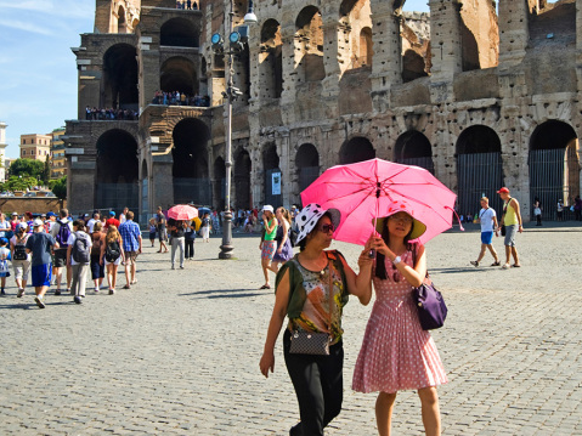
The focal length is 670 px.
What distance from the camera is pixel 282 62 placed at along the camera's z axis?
32.6 m

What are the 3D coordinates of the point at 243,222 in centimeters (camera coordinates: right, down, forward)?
(-243, 25, 3450)

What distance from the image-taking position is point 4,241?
41.6 feet

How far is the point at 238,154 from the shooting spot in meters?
35.9

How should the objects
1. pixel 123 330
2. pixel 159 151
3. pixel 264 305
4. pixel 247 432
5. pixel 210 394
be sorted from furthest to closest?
pixel 159 151
pixel 264 305
pixel 123 330
pixel 210 394
pixel 247 432

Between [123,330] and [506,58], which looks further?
[506,58]

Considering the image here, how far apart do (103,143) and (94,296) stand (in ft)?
111

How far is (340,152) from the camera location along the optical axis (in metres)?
29.6

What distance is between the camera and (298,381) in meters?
3.64

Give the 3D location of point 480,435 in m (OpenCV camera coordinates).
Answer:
(1.20, 1.38, 4.16)

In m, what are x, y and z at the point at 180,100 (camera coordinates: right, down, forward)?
(-6.25, -6.68, 38.19)

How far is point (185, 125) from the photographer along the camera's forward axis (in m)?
40.1

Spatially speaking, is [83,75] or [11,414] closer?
[11,414]

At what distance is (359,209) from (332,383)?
1.03 metres

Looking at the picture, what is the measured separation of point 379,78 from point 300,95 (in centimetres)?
468

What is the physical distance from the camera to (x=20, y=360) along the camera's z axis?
6829 mm

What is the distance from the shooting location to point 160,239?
68.8 ft

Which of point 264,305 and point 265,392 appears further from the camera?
point 264,305

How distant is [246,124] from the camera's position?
34.7 metres

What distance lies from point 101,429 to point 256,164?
96.7ft

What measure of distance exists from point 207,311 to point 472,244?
35.2 feet

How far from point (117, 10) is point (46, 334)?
44.0 metres

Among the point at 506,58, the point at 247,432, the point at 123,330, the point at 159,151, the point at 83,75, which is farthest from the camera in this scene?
the point at 83,75
